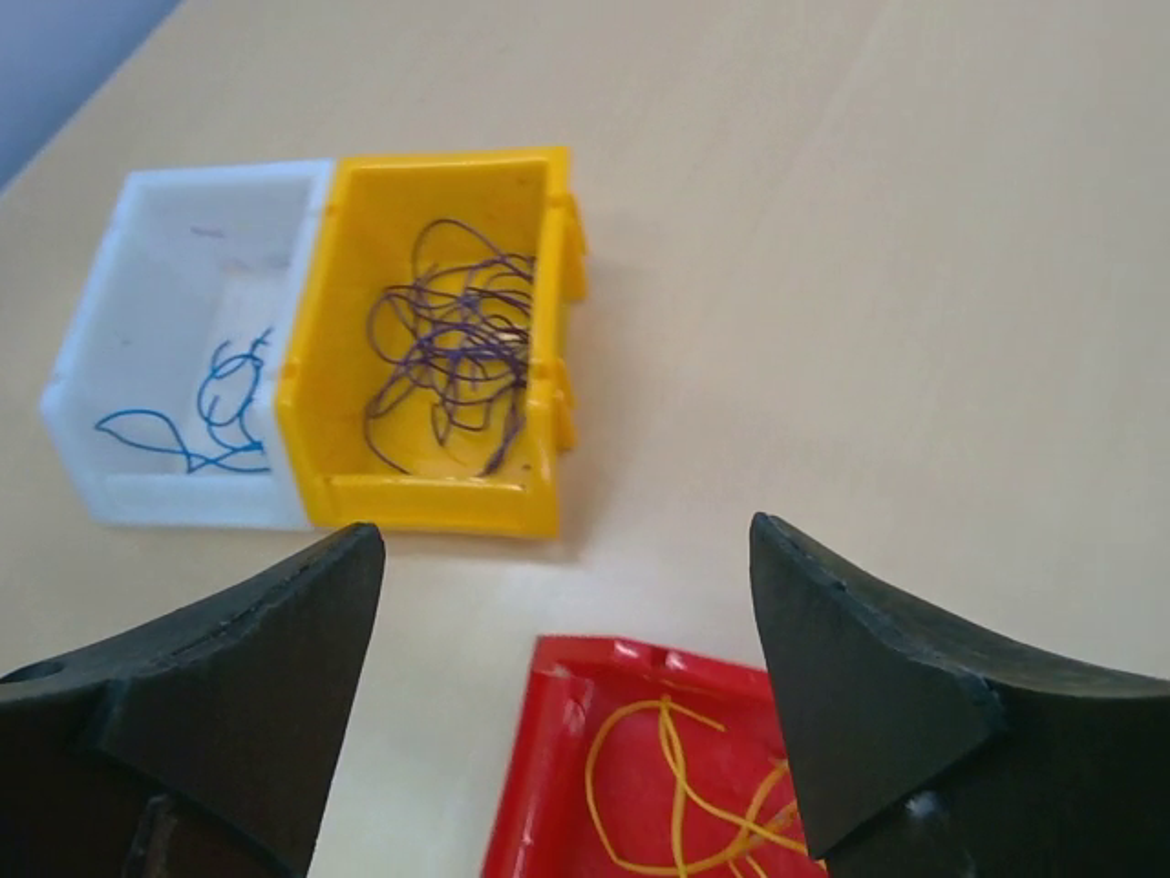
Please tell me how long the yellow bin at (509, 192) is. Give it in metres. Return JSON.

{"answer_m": 0.179}

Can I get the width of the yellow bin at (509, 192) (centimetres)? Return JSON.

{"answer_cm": 12.2}

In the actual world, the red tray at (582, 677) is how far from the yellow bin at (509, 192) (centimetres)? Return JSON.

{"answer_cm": 23.2}

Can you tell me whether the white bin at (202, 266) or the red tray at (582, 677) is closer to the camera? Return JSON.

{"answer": "red tray"}

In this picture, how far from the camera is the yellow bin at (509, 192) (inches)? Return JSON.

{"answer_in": 14.1}

